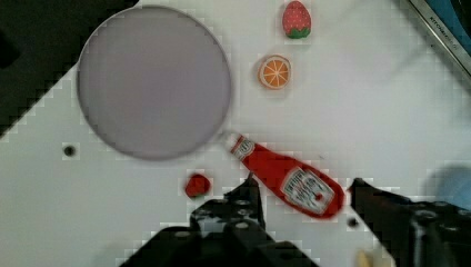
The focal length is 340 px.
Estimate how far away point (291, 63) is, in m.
0.582
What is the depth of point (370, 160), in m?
0.579
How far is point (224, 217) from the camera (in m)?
0.119
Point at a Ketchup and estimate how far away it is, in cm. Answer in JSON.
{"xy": [286, 176], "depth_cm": 53.4}
